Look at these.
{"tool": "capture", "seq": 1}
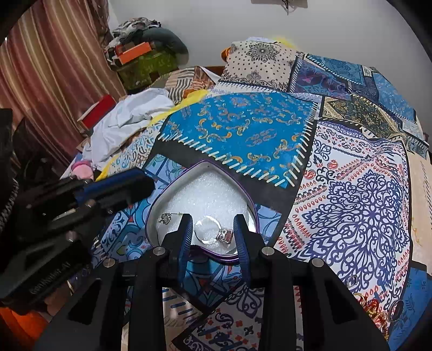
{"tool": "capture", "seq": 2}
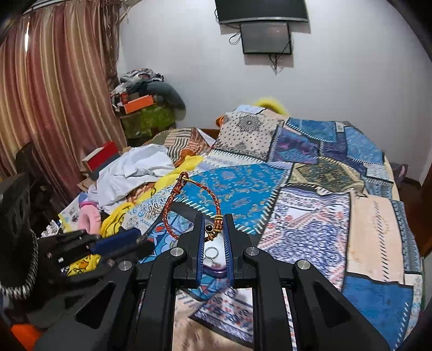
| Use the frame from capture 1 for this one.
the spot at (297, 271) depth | 6.4 cm |
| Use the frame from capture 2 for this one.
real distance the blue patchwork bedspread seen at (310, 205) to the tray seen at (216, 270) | 22.5 cm |
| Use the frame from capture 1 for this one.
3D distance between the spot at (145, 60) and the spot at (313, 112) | 139.7 cm |
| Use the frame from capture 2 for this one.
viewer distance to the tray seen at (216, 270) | 21.2 cm |
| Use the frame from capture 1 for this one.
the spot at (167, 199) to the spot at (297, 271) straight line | 13.3 cm |
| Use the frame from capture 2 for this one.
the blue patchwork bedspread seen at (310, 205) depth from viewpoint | 29.3 cm |
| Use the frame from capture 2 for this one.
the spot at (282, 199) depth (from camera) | 32.2 cm |
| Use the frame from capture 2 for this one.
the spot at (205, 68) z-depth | 132.4 cm |
